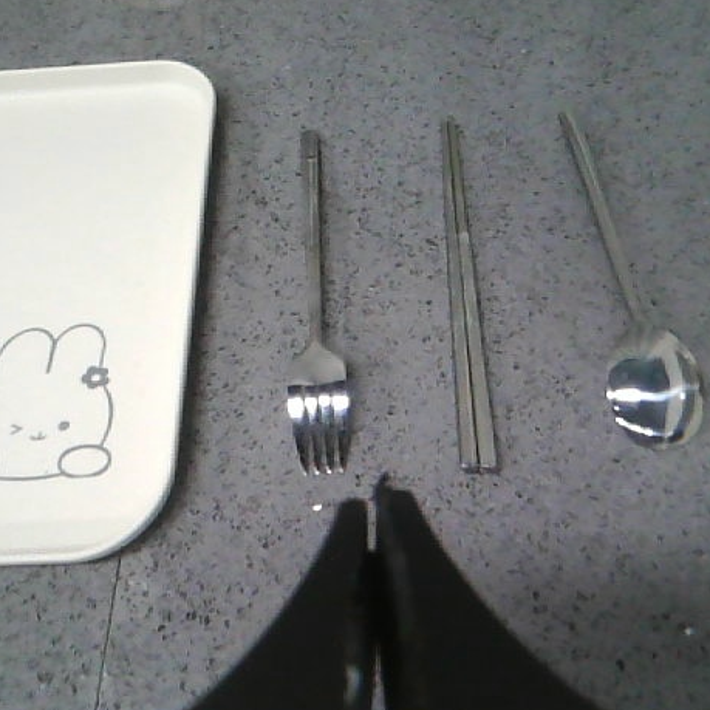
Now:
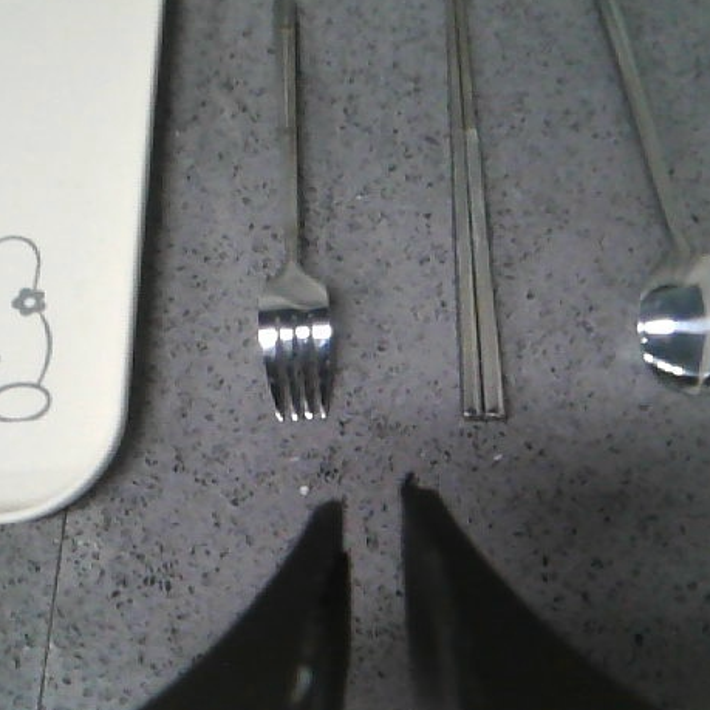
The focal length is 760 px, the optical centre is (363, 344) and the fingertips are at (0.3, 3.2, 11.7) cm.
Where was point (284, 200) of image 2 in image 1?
[309, 291]
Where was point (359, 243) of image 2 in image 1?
[371, 326]
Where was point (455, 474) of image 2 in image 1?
[456, 519]
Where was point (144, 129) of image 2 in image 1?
[194, 236]
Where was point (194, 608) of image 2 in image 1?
[229, 640]
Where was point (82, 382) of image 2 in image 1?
[138, 443]
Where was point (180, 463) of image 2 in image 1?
[218, 512]
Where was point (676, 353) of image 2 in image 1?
[643, 417]
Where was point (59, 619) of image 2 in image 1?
[112, 650]
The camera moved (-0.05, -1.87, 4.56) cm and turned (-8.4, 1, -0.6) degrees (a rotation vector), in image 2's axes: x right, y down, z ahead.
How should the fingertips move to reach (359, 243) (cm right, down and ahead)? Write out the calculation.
In image 1: (371, 326)
Lens distortion: small
Without the rotation = (371, 326) rotated by (8.4, -1, 0.6) degrees = (359, 213)
Shift in y = 213 - 243 = -30 px
Pixels from centre = 213 - 344 = -131 px
Depth = (focal length * move down - pixels from centre * move ahead) / shift = (760 * (-1.87) - (-131) * 4.56) / (-30) = (-1421.2 - (-597.36)) / (-30) = -823.84 / (-30) = 27.5 cm
Right of the camera = (x - centre x) * depth / focal length = (359 - 363) * 27.5 / 760 = -0.1 cm
Down from the camera = (y - centre y) * depth / focal length = (243 - 344) * 27.5 / 760 = -3.7 cm
Offset = (right, down, depth) - fingertips = (-0.1, -3.7, 27.5) - (0.3, 3.2, 11.7) = (-0.4, -6.9, 15.8) cm
Between the fingers? no
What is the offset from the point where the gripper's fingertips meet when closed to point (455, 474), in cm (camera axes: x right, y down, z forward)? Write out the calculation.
In image 1: (456, 519)
Lens distortion: small
Without the rotation = (456, 519) rotated by (8.4, -1, 0.6) degrees = (439, 405)
Shift in y = 405 - 474 = -69 px
Pixels from centre = 405 - 344 = 61 px
Depth = (focal length * move down - pixels from centre * move ahead) / shift = (760 * (-1.87) - 61 * 4.56) / (-69) = (-1421.2 - 278.16) / (-69) = -1699.36 / (-69) = 24.6 cm
Right of the camera = (x - centre x) * depth / focal length = (455 - 363) * 24.6 / 760 = 3.0 cm
Down from the camera = (y - centre y) * depth / focal length = (474 - 344) * 24.6 / 760 = 4.2 cm
Offset = (right, down, depth) - fingertips = (3.0, 4.2, 24.6) - (0.3, 3.2, 11.7) = (2.7, 1.0, 12.9) cm
Between the fingers? no
